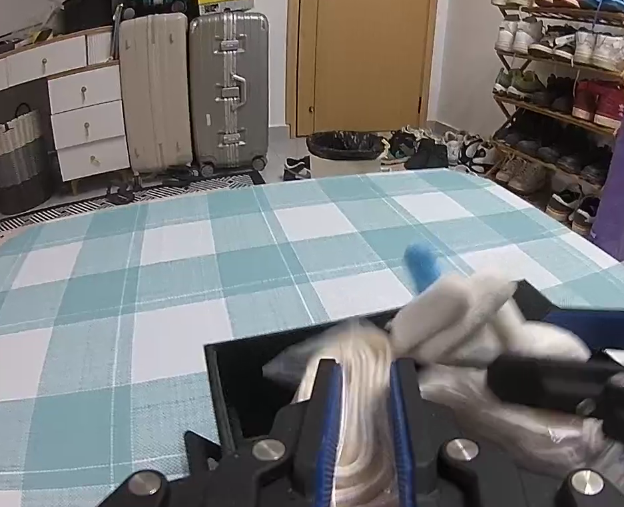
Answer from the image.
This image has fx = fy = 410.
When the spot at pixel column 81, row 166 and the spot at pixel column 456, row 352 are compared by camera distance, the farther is the spot at pixel column 81, row 166.
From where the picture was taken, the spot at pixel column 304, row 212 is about 0.459 m away.
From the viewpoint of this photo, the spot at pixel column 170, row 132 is 1.673 m away.
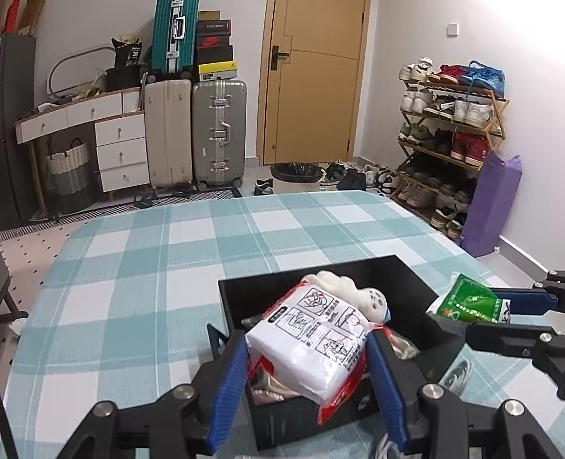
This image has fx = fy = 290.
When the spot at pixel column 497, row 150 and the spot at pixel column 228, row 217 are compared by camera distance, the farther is the spot at pixel column 497, row 150.
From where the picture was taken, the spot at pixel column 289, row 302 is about 0.130 m away.
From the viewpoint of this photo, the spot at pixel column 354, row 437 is 0.170 m away.
